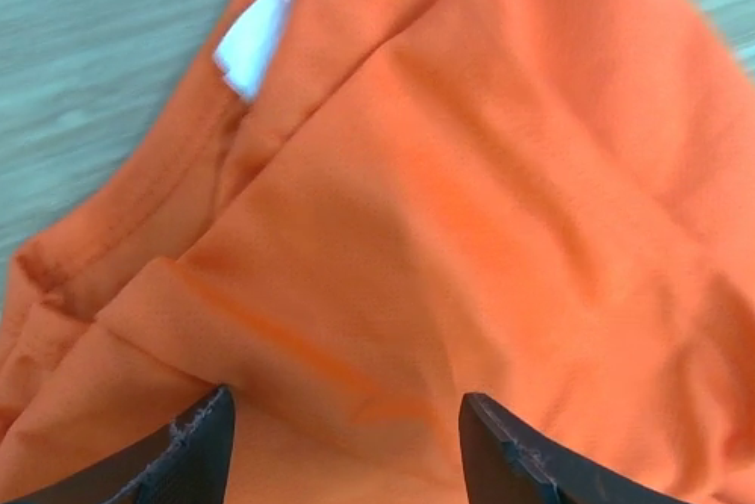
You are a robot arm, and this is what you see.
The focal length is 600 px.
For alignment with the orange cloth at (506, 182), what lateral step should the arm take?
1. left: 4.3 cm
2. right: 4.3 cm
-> 2. right: 4.3 cm
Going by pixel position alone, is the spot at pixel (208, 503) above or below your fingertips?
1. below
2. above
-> 1. below
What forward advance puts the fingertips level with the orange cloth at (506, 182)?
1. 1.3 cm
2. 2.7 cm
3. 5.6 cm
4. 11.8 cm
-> 3. 5.6 cm
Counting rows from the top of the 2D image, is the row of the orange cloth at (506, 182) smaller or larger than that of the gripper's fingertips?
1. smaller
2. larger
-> 1. smaller
